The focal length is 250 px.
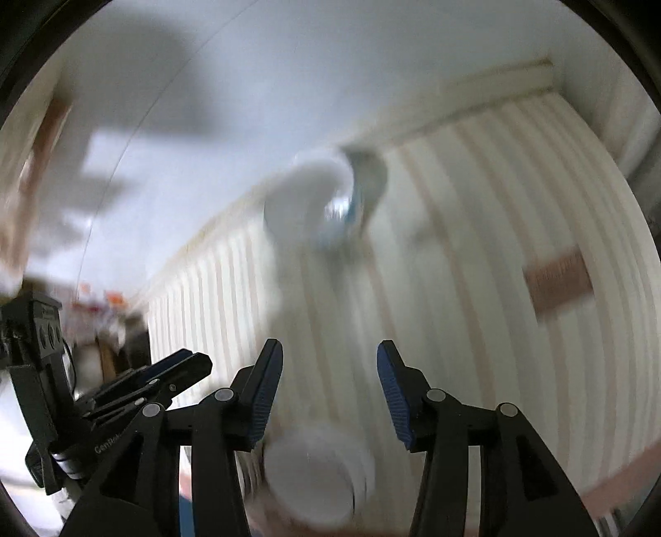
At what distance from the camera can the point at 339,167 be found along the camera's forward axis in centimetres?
22.4

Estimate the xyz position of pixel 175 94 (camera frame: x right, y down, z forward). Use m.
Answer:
(-0.138, -0.168, 0.151)

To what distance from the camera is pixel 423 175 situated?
24.5cm

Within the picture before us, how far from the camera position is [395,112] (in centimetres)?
22.9

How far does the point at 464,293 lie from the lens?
0.207m

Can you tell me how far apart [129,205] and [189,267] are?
20.2 cm

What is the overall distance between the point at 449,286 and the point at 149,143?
333 millimetres

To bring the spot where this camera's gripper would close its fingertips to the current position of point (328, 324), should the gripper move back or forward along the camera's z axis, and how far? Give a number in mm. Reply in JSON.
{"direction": "forward", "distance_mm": 145}

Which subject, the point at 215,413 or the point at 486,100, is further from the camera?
the point at 486,100

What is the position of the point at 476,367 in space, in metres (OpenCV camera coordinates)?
(0.130, 0.075, 0.190)

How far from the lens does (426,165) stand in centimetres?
24.5

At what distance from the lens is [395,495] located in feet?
0.637

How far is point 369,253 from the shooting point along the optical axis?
0.264m

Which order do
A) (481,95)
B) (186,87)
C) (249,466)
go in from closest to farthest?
(186,87) < (481,95) < (249,466)

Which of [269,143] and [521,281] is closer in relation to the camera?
[521,281]

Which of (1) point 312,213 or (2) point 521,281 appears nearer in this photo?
(2) point 521,281

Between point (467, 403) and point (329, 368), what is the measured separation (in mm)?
148

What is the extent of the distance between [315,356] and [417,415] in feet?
0.701

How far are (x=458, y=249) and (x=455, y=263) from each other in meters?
0.013

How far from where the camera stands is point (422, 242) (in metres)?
0.236

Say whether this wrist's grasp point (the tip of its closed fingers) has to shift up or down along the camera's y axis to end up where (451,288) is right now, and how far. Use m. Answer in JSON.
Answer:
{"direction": "up", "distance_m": 0.031}

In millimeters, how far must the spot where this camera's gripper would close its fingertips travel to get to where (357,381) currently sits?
136

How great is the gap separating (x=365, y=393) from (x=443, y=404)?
184 mm

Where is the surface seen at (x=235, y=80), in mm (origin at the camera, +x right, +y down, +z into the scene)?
(-83, -177, 162)

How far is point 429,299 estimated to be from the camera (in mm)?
224

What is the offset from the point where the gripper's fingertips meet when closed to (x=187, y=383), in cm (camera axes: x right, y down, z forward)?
(-9.9, 3.4, 1.8)

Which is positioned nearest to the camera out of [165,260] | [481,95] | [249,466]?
[481,95]
